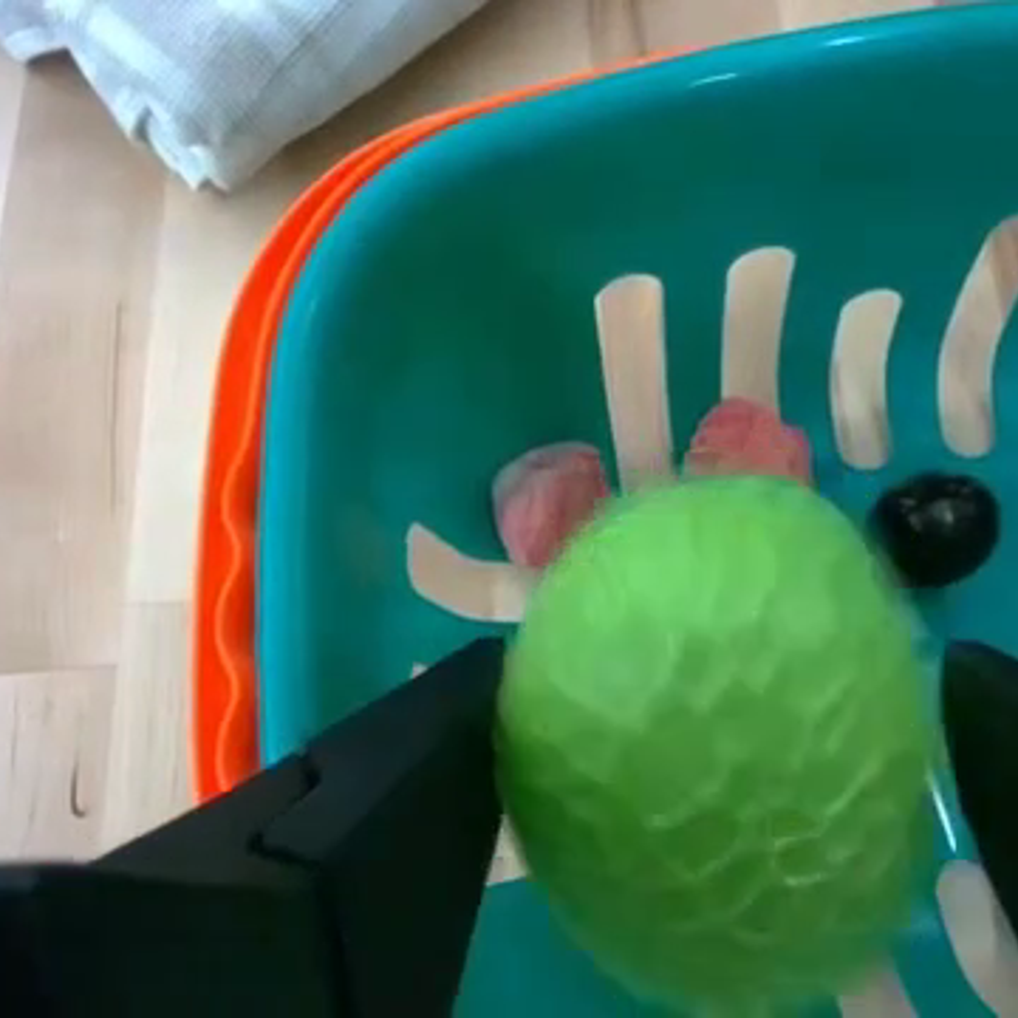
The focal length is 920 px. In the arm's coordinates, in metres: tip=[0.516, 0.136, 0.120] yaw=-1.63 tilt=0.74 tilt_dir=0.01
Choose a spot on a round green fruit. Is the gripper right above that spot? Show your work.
Round green fruit: pixel (716, 733)
Going straight down, the gripper lands at: (731, 678)
Offset right in the image: about -0.002 m
Offset up in the image: about -0.012 m
Image right, in the arm's axes = (cos(yaw), sin(yaw)) = (cos(-1.63), sin(-1.63)) = (-0.059, -0.998)
Image up, in the arm's axes = (-sin(yaw), cos(yaw)) = (0.998, -0.059)
Move = offset right * image right + offset up * image up = -0.002 * (-0.059, -0.998) + (-0.012) * (0.998, -0.059) = (-0.012, 0.003) m
Target = tip + move = (0.516, 0.136) + (-0.012, 0.003) = (0.504, 0.139) m
Distance to move = sqrt((-0.012)^2 + 0.003^2) = 0.012 m
Lined up (within 0.02 m)? 0.012 < 0.02, so yes
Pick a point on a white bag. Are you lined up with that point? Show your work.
White bag: pixel (202, 72)
Going straight down, the gripper lands at: (731, 678)
Offset right in the image: about -0.121 m
Offset up in the image: about 0.159 m
Image right, in the arm's axes = (cos(yaw), sin(yaw)) = (cos(-1.63), sin(-1.63)) = (-0.059, -0.998)
Image up, in the arm's axes = (-sin(yaw), cos(yaw)) = (0.998, -0.059)
Move = offset right * image right + offset up * image up = -0.121 * (-0.059, -0.998) + 0.159 * (0.998, -0.059) = (0.166, 0.111) m
Target = tip + move = (0.516, 0.136) + (0.166, 0.111) = (0.682, 0.247) m
Distance to move = sqrt(0.166^2 + 0.111^2) = 0.200 m
Lined up (within 0.02 m)? 0.200 >= 0.02, so no
